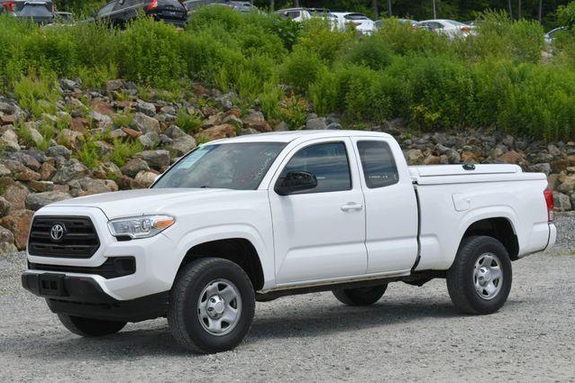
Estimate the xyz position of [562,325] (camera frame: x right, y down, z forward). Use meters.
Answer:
(2.56, 1.25, 9.14)

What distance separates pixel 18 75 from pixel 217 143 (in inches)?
491

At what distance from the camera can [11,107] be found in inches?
771

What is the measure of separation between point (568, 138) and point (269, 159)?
15024 mm

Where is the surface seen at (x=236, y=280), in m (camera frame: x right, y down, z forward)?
(-0.42, 0.73, 8.04)

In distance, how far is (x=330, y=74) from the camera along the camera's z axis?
23.7 meters

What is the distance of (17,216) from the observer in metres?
16.2

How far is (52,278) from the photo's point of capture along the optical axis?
26.0 feet

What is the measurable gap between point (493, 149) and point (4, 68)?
1079 cm

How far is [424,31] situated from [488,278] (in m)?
18.9

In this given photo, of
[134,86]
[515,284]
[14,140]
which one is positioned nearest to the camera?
[515,284]

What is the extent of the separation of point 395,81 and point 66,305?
15896mm

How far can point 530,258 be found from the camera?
51.5ft

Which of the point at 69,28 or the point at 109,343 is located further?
the point at 69,28

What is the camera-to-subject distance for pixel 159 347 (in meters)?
8.52

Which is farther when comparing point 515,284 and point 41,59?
point 41,59

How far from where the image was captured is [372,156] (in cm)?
943

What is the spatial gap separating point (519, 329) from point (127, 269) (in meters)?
3.70

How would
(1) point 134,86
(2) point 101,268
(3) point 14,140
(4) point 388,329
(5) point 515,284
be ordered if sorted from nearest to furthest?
(2) point 101,268 → (4) point 388,329 → (5) point 515,284 → (3) point 14,140 → (1) point 134,86

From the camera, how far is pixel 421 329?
9196mm

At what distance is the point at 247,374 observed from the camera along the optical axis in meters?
7.21

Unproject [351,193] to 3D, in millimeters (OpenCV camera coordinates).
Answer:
(588, 16, 8961)

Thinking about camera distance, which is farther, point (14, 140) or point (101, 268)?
point (14, 140)
